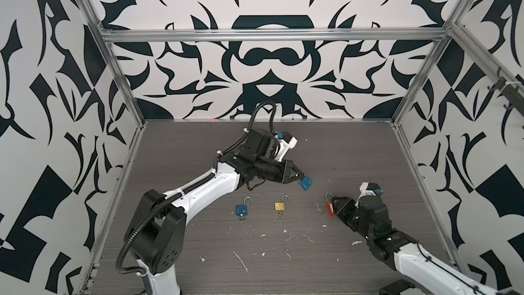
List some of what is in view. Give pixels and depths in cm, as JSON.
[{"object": "aluminium frame horizontal bar", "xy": [430, 34], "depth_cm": 96.5}]
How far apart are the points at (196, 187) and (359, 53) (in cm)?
83.6
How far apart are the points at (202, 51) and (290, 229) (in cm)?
72.4
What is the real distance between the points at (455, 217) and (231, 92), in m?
0.950
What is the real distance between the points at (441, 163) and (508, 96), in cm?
35.6
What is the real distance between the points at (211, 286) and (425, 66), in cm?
110.2
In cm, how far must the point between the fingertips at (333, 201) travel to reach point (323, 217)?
9.5
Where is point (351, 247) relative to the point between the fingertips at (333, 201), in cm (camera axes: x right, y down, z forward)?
5.8, 15.2, -0.1
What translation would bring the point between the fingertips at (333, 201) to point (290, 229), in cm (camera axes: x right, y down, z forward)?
-13.6, 10.4, 4.0
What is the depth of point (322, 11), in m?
0.910
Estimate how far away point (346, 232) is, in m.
0.913
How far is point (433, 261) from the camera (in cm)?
54.6
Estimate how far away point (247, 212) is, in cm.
94.9
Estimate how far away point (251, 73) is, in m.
1.104
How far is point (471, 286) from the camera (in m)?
0.475
